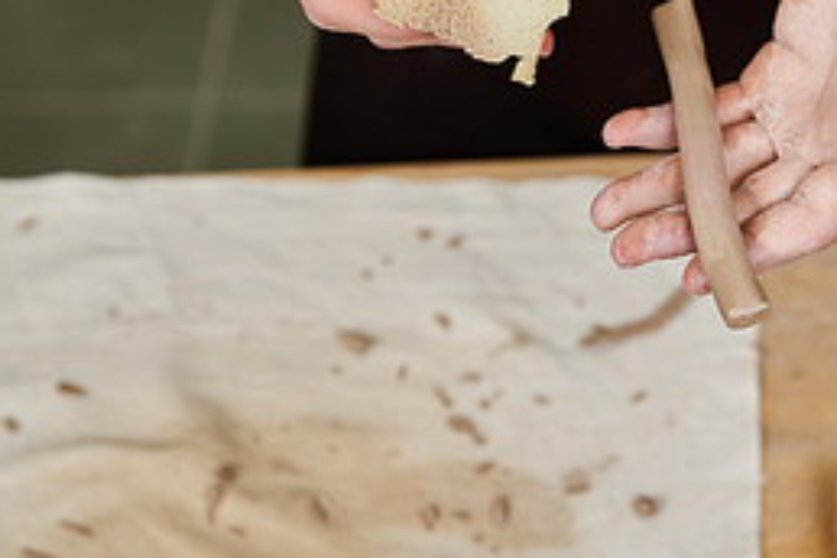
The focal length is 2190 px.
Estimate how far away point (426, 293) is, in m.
0.912
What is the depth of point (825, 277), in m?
0.913
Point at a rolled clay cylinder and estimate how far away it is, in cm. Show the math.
Pixel: (705, 167)
Opposite edges: (673, 1), (741, 326)
Apparent size = sqrt((741 - 673)^2 + (326 - 1)^2) = 332 px
Real size: about 12.0 cm
Depth = focal length * real size / apparent size = 2190 * 12.0 / 332 = 79.2 cm
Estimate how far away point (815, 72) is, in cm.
82.6
